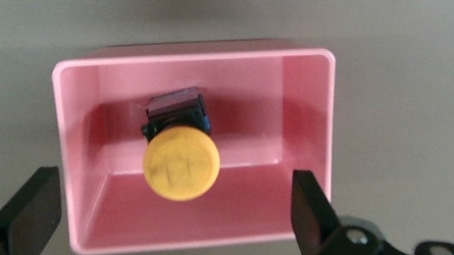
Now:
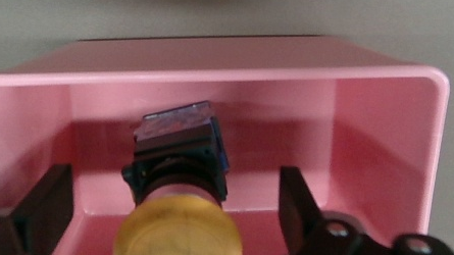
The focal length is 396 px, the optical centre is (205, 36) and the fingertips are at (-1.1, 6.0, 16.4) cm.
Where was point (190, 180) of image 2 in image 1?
[187, 125]
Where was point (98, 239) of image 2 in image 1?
[119, 188]
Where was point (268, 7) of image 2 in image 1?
[234, 21]
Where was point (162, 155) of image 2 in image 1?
[167, 116]
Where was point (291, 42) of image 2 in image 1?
[248, 42]
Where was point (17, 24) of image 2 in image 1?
[63, 37]
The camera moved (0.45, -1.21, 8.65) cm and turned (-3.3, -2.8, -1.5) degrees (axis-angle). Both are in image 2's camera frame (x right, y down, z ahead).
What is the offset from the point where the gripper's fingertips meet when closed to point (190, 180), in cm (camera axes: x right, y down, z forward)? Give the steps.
In image 1: (187, 125)
Lens distortion: small
With the camera's turn undone = (187, 125) rotated by (3.3, 2.8, 1.5) degrees = (204, 101)
Shift in y = 101 − 180 = -79 px
Pixels from centre = 101 − 36 = 65 px
Depth = (focal length × move down − pixels from centre × move ahead) / shift = (396 × (-1.21) − 65 × 8.65) / (-79) = (-479.16 − 562.25) / (-79) = -1041.41 / (-79) = 13.2 cm
Right of the camera = (x − centre x) × depth / focal length = (190 − 205) × 13.2 / 396 = -0.5 cm
Down from the camera = (y − centre y) × depth / focal length = (180 − 36) × 13.2 / 396 = 4.8 cm
Offset = (right, down, depth) − fingertips = (-0.5, 4.8, 13.2) − (-1.1, 6.0, 16.4) = (0.6, -1.2, -3.2) cm
Would closing now pinch that exact spot? maybe
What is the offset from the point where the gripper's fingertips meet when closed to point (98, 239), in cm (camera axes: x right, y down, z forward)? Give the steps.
In image 1: (119, 188)
Lens distortion: small
With the camera's turn undone = (119, 188) rotated by (3.3, 2.8, 1.5) degrees = (137, 159)
Shift in y = 159 − 239 = -80 px
Pixels from centre = 159 − 36 = 123 px
Depth = (focal length × move down − pixels from centre × move ahead) / shift = (396 × (-1.21) − 123 × 8.65) / (-80) = (-479.16 − 1063.95) / (-80) = -1543.11 / (-80) = 19.3 cm
Right of the camera = (x − centre x) × depth / focal length = (98 − 205) × 19.3 / 396 = -5.2 cm
Down from the camera = (y − centre y) × depth / focal length = (239 − 36) × 19.3 / 396 = 9.9 cm
Offset = (right, down, depth) − fingertips = (-5.2, 9.9, 19.3) − (-1.1, 6.0, 16.4) = (-4.1, 3.9, 2.9) cm
Would closing now pinch that exact spot? no
